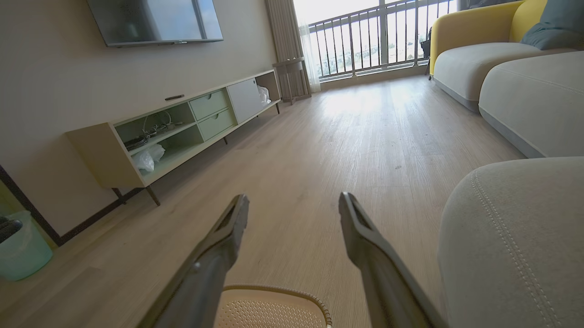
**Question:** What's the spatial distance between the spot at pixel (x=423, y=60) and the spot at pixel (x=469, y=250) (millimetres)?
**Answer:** 3556 millimetres

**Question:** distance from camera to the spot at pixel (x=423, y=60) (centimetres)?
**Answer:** 310.8 centimetres

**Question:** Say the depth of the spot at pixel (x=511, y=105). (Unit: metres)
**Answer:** 0.968 metres

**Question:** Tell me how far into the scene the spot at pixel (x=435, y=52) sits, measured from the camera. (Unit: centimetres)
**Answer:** 231.6 centimetres

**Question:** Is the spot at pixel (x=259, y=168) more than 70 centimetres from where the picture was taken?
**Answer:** yes

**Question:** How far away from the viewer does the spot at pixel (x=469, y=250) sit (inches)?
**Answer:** 13.4 inches

